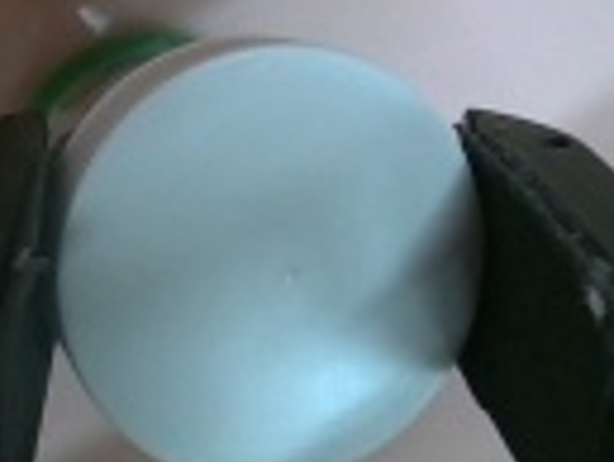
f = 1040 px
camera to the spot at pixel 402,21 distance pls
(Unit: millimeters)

151 mm

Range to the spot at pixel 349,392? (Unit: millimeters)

91 mm

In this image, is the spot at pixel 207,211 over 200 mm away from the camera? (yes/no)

no

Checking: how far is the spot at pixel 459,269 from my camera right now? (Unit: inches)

3.7 in

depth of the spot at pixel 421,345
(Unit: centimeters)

9.3 cm

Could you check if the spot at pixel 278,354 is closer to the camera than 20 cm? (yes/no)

yes

